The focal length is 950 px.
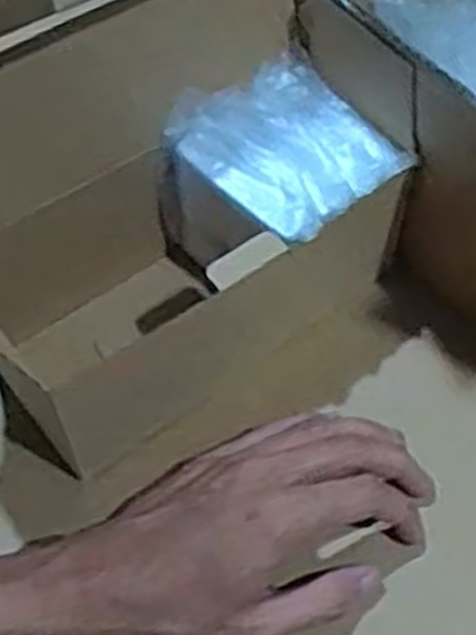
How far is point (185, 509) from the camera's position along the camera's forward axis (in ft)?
1.416

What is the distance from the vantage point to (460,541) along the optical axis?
18.18 inches

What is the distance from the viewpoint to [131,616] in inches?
16.36

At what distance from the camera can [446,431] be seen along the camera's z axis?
493 millimetres

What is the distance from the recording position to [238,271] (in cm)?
43.7

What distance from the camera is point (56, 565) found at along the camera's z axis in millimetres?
424

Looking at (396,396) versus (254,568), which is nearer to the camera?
(254,568)

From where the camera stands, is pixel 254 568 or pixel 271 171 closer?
pixel 254 568

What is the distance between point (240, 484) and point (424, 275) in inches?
6.77

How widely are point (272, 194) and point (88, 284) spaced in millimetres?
124

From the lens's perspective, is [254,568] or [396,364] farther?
[396,364]

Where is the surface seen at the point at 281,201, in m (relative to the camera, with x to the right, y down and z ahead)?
(0.022, -0.057, 0.465)

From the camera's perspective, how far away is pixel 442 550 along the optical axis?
460 millimetres

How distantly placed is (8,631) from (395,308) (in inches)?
10.41

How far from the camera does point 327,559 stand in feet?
1.522

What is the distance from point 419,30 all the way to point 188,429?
24.4 cm

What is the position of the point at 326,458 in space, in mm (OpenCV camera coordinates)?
(42, 65, 442)

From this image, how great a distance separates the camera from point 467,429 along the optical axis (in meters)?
0.493

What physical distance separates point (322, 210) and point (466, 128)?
0.261ft

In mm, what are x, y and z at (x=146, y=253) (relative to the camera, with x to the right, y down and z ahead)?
(-50, -37, 536)

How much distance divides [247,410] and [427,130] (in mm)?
174
